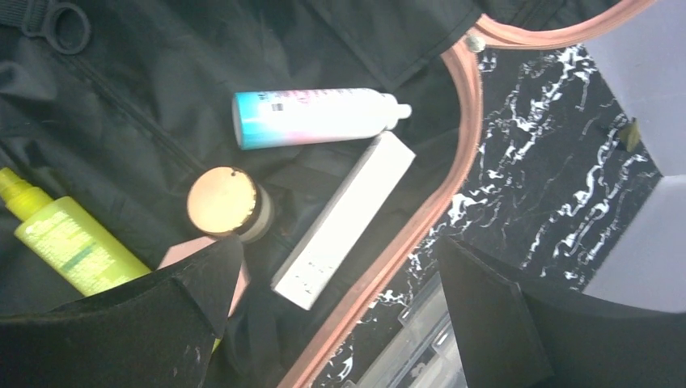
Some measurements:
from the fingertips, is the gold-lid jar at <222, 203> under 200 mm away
yep
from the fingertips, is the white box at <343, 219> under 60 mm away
nope
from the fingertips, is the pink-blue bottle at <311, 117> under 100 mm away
nope
